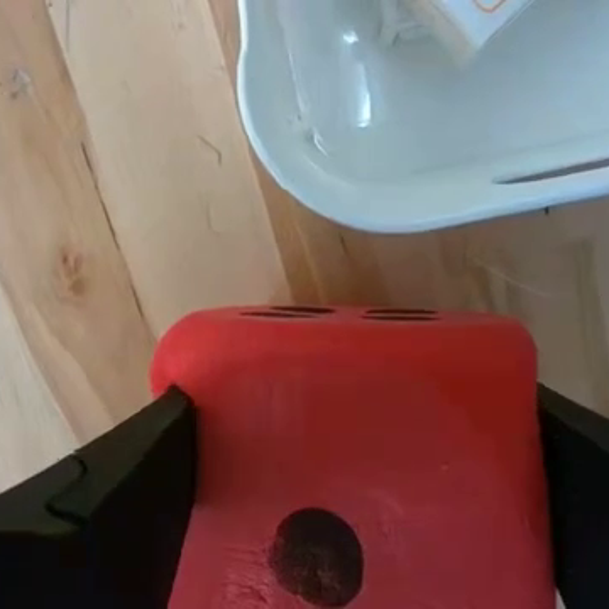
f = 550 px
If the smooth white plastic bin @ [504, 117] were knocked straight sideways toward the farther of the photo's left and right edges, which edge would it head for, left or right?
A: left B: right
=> A: left
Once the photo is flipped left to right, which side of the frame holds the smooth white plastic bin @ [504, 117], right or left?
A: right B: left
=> B: left
